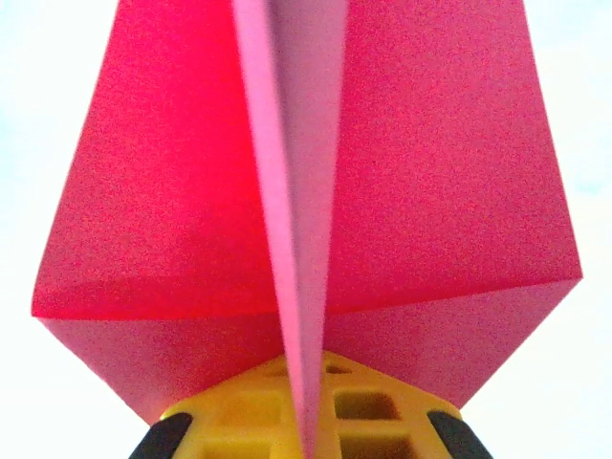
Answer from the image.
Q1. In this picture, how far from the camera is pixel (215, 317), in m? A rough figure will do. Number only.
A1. 0.07

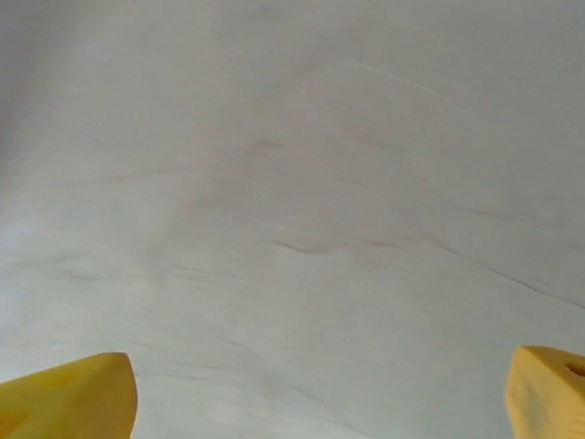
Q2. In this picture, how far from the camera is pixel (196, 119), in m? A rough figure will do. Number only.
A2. 0.25

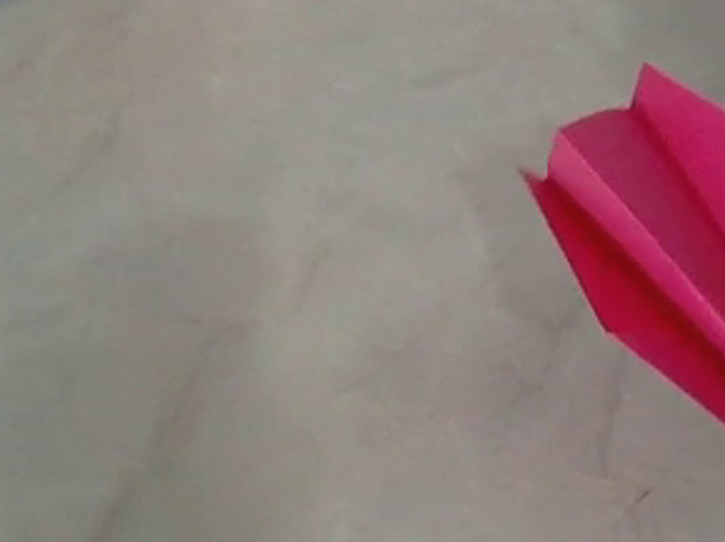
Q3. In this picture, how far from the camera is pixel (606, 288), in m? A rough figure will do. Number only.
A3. 0.34

